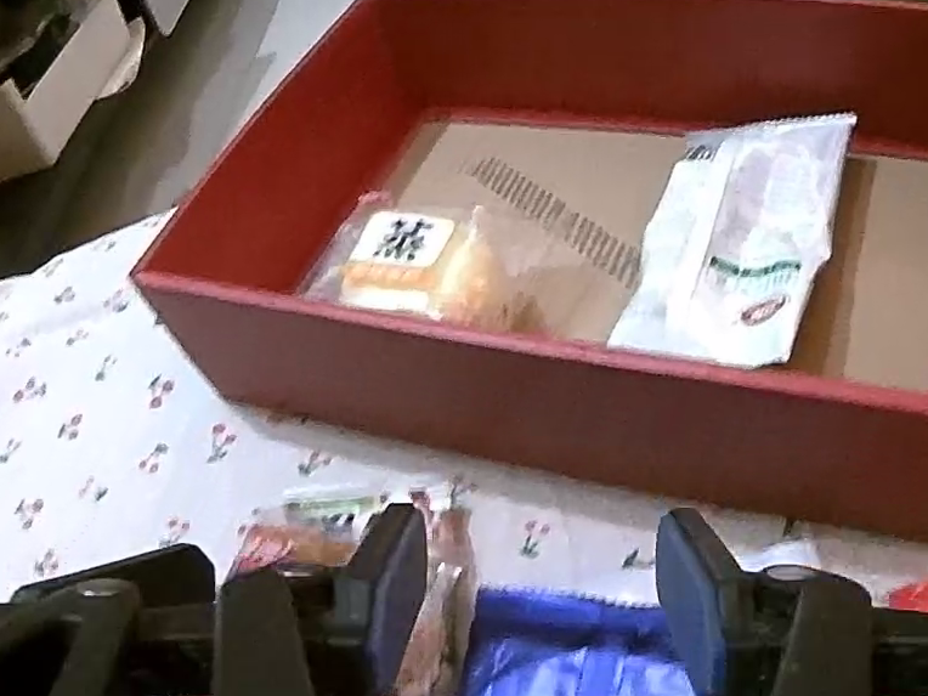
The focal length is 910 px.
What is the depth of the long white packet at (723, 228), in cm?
32.2
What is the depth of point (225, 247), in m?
0.331
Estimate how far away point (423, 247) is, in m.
0.309
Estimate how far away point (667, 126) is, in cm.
39.2
